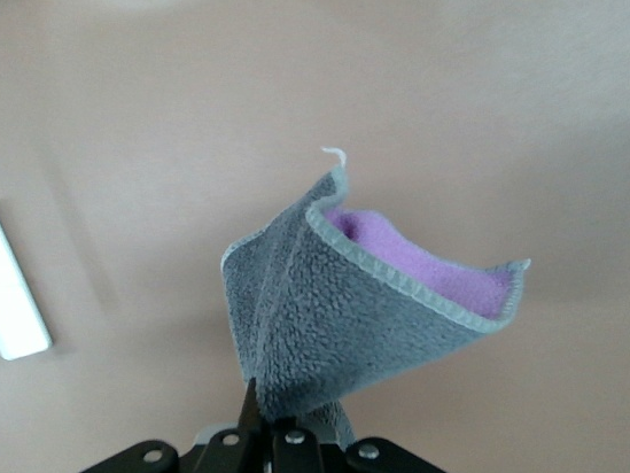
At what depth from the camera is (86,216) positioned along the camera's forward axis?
0.595 metres

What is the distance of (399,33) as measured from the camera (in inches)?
17.44

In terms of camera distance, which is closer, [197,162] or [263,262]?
[263,262]

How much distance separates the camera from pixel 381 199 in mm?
484

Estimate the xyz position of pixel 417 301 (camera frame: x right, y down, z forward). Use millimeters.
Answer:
(27, 17, 116)

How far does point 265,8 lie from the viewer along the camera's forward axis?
1.548 feet

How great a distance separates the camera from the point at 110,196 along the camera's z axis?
1.891 feet

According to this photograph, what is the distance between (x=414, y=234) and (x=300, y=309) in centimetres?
37.4

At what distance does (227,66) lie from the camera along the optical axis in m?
0.496

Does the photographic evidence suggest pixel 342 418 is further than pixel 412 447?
No

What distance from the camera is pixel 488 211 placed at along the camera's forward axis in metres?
0.457

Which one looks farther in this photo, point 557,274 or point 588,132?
point 557,274

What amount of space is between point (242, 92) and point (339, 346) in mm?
428

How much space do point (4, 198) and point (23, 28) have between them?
23.7 centimetres

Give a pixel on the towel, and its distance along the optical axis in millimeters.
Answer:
(355,312), 122 millimeters

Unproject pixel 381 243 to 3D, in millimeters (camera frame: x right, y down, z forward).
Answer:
(22, 2, 146)

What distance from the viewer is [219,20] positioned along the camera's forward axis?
1.601 feet

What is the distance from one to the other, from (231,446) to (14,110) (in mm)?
655
